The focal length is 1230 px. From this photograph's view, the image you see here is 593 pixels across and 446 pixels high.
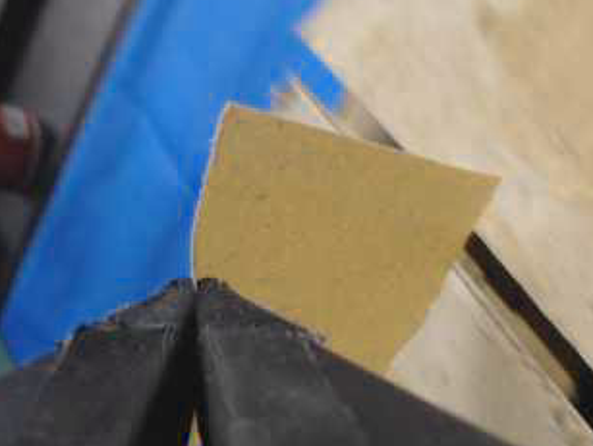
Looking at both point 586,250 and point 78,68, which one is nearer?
point 586,250

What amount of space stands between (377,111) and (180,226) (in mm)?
309

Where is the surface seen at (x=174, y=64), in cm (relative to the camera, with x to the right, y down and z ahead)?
(-5.8, -7.6, 58.4)

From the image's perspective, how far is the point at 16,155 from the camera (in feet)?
2.360

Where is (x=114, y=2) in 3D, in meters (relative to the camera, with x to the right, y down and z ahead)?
(-0.097, -0.118, 0.657)

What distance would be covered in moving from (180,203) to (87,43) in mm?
159

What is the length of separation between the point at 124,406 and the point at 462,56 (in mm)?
171

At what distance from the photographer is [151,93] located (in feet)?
1.969

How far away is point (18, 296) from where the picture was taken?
696 mm

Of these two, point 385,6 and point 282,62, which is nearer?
point 385,6

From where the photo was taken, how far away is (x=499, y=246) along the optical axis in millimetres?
233

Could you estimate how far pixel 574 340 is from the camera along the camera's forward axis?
8.47 inches

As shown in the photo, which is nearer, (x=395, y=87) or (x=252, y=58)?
(x=395, y=87)

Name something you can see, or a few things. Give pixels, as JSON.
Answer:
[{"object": "tape", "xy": [335, 250]}]

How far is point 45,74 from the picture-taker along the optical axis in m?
0.729

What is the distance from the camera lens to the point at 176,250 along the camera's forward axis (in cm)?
56.5

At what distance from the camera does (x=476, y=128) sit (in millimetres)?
245
